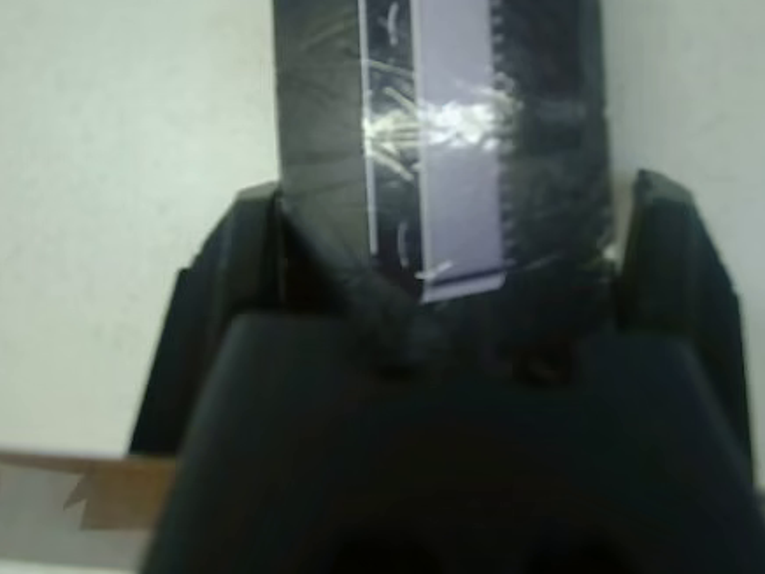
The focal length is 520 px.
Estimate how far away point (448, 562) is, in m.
0.04
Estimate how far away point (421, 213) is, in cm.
8.4
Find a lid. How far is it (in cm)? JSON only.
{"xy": [457, 57], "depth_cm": 8.6}
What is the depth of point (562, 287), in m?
0.08
